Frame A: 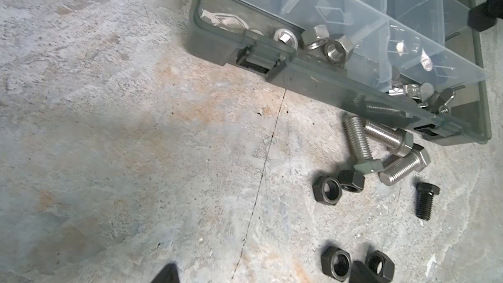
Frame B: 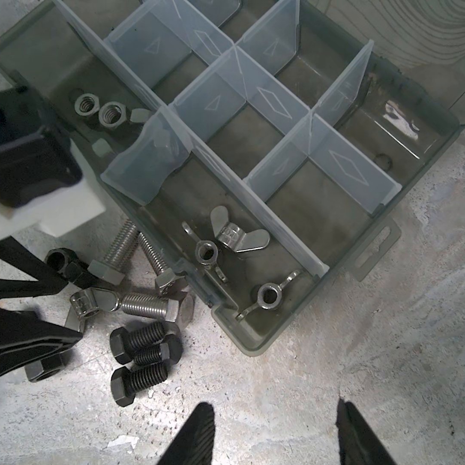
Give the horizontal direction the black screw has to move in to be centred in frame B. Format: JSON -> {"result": "right"}
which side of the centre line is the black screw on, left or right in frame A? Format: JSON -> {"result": "right"}
